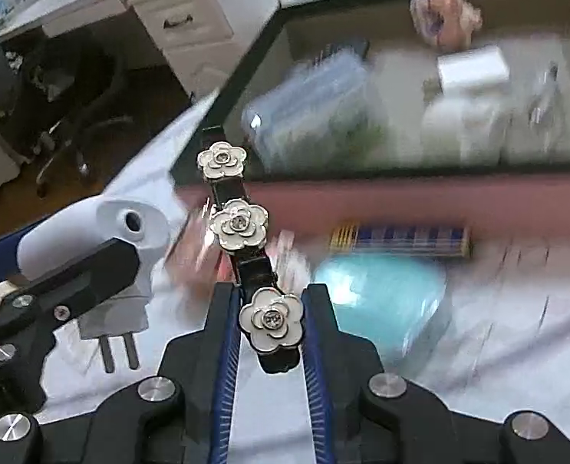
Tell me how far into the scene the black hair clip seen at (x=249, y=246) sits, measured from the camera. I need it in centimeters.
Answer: ~12.8 cm
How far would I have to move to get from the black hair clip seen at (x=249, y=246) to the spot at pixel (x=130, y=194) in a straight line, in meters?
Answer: ~0.307 m
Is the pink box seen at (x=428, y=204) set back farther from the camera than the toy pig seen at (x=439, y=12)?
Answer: no
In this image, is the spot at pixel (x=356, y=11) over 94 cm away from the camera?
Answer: no
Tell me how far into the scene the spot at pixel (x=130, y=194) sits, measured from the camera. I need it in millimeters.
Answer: ~405 mm
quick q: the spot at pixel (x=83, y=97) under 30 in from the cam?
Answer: no
